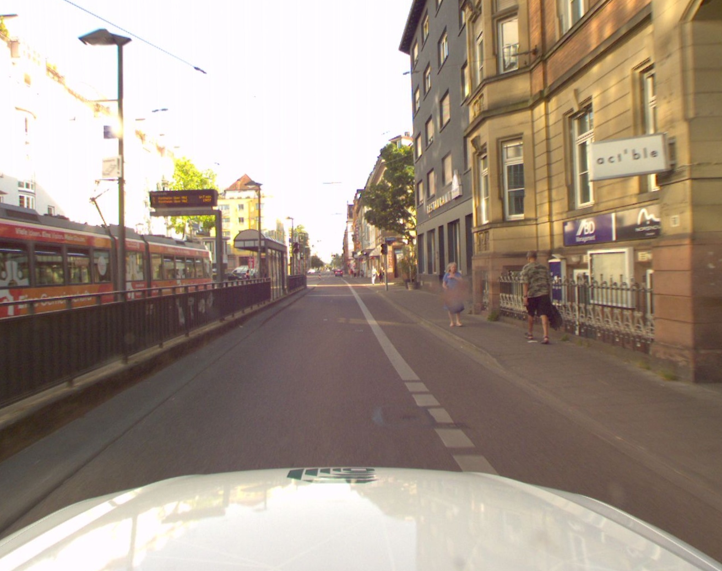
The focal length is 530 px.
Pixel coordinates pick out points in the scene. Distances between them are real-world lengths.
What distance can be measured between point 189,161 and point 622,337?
53525 millimetres

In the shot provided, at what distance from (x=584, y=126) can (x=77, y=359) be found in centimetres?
1139

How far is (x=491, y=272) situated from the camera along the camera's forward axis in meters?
14.8

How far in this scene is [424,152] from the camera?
97.8ft

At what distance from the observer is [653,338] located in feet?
26.0

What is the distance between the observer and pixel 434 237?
1172 inches

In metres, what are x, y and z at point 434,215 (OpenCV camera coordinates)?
(3.71, -3.57, 27.70)

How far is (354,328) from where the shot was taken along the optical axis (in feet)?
45.9

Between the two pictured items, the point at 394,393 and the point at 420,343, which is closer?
the point at 394,393

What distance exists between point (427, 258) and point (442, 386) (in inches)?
905

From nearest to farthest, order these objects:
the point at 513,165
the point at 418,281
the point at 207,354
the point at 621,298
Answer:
the point at 207,354 < the point at 621,298 < the point at 513,165 < the point at 418,281

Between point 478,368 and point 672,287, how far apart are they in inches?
113

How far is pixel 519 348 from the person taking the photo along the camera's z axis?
382 inches

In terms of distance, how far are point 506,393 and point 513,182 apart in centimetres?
1153

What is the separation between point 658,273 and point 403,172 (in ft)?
117

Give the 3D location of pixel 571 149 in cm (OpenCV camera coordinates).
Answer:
(476, -306, 1241)

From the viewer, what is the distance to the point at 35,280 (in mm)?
13766

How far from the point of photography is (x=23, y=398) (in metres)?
4.49

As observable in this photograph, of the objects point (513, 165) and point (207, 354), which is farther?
point (513, 165)

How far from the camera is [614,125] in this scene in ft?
33.9

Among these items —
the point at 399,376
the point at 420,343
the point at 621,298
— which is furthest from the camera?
the point at 420,343

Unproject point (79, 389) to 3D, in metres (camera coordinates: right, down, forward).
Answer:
(-2.99, 1.08, 5.50)

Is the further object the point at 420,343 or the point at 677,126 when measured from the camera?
the point at 420,343
